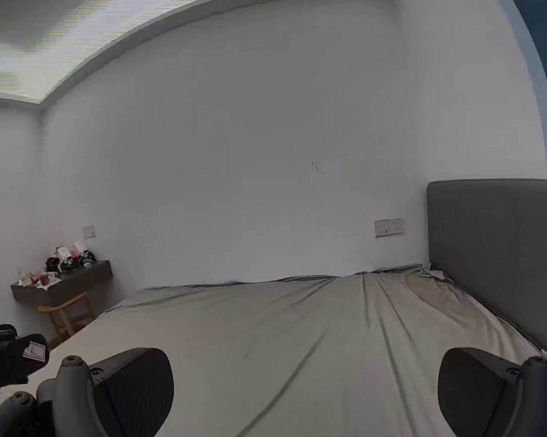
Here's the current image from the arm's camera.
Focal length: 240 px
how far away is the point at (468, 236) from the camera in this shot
31 inches

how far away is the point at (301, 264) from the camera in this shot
54 inches

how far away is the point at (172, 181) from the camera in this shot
56 inches

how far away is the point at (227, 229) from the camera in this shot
56 inches

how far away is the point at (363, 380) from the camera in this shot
20 inches

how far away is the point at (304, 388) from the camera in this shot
21 inches

